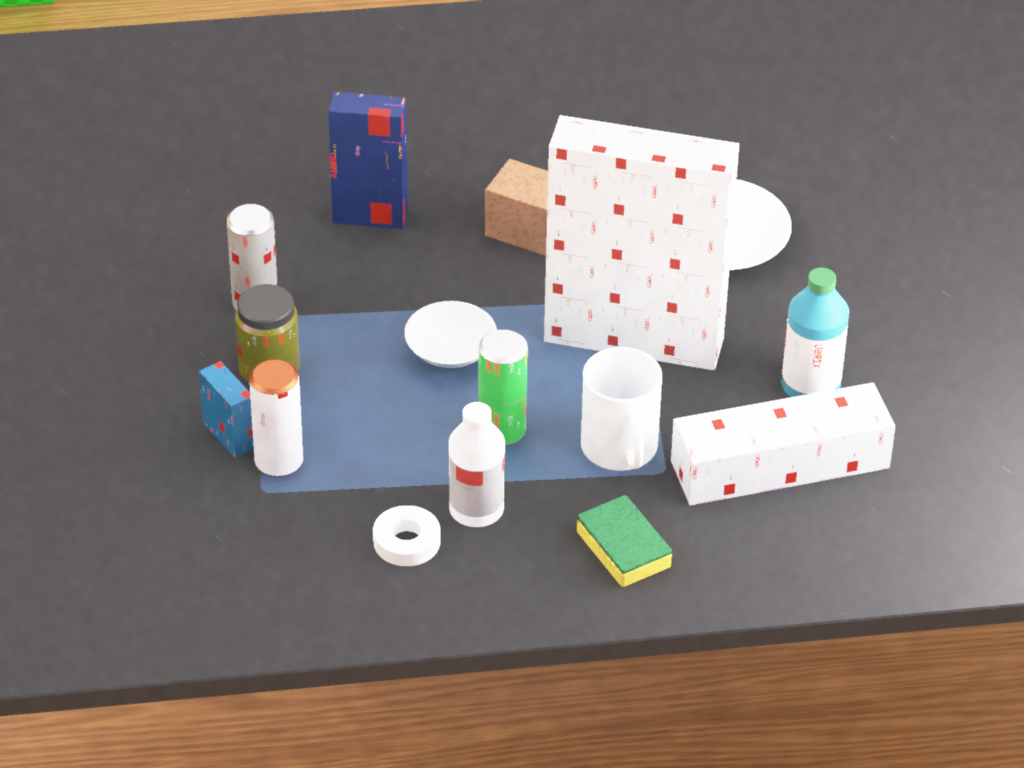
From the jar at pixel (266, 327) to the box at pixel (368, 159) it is 0.30 metres.
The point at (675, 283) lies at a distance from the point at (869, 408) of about 0.26 metres.
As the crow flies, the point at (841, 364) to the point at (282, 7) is 1.87 metres.
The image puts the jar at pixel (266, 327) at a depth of 3.48 metres.
